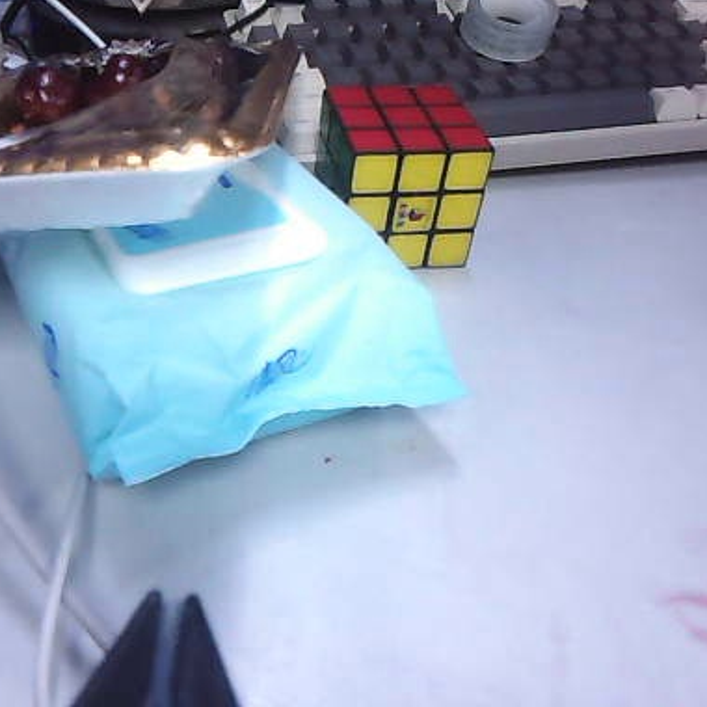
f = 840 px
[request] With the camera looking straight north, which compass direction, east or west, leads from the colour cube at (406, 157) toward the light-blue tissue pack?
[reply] west
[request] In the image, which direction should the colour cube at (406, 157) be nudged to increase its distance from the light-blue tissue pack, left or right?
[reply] right
